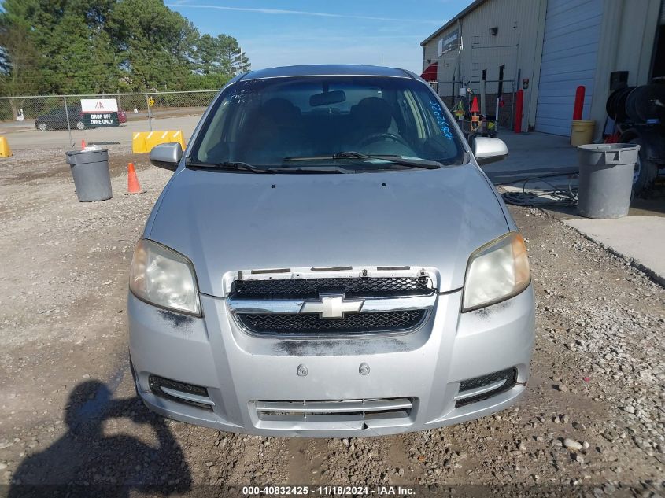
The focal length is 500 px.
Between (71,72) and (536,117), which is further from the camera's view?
(71,72)

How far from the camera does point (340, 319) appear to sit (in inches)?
78.5

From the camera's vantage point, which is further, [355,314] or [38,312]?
[38,312]

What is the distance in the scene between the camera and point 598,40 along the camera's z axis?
12.4 metres

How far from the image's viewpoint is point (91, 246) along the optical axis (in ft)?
19.7

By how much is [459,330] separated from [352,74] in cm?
226

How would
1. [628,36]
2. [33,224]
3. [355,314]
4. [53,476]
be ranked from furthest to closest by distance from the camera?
[628,36], [33,224], [53,476], [355,314]

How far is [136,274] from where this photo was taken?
2.23m

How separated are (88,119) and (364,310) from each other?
2099 cm

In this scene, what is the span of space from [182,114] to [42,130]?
32.4 feet

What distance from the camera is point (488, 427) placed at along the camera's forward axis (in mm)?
2619

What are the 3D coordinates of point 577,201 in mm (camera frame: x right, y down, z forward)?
(3283, -633, 6668)

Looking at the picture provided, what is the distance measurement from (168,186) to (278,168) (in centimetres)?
61

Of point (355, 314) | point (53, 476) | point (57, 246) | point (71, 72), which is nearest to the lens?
point (355, 314)

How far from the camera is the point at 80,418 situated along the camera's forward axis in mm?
2770

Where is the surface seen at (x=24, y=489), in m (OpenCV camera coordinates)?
(-1.40, 1.10, 2.26)

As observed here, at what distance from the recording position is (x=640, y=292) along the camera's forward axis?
4.23m

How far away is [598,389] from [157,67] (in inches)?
2615

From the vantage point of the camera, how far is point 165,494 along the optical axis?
2.22 metres

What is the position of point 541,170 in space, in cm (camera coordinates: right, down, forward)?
(408, -154, 973)

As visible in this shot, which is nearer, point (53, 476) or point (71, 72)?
point (53, 476)

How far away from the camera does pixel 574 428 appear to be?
8.44 feet

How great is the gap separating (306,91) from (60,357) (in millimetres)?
2519
